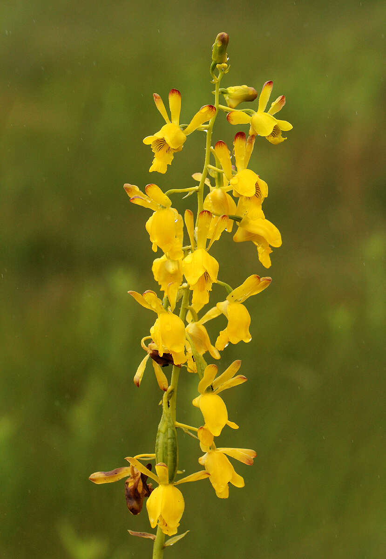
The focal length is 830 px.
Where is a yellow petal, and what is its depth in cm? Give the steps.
Pixel: (219, 470)
Edge pixels: (214, 450), (223, 494)
Span in the image = sqrt((223 - 214)**2 + (494 - 450)**2) = 45 px
Physical span ~ 1.6 cm
Distance from the camera = focal length * physical span / span in the image = 830 * 1.6 / 45 = 29.5 cm
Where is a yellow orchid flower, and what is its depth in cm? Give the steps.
Pixel: (201, 259)
Edge pixels: (198, 310), (204, 209)
Span in the image = sqrt((204 - 198)**2 + (310 - 209)**2) = 101 px
Physical span ~ 3.5 cm
Distance from the camera = focal length * physical span / span in the image = 830 * 3.5 / 101 = 28.8 cm
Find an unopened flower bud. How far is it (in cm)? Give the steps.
Pixel: (238, 95)
Edge pixels: (224, 97), (257, 92)
Span in the image = sqrt((257 - 224)**2 + (97 - 92)**2) = 33 px
Physical span ~ 1.2 cm
Distance from the camera = focal length * physical span / span in the image = 830 * 1.2 / 33 = 30.2 cm
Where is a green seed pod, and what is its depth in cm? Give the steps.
Pixel: (167, 443)
Edge pixels: (166, 402), (170, 482)
Span in the image = sqrt((170 - 166)**2 + (482 - 402)**2) = 80 px
Physical span ~ 2.8 cm
Distance from the camera = focal length * physical span / span in the image = 830 * 2.8 / 80 = 29.1 cm
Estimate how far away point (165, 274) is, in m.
0.287
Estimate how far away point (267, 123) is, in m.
0.288
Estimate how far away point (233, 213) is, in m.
0.297
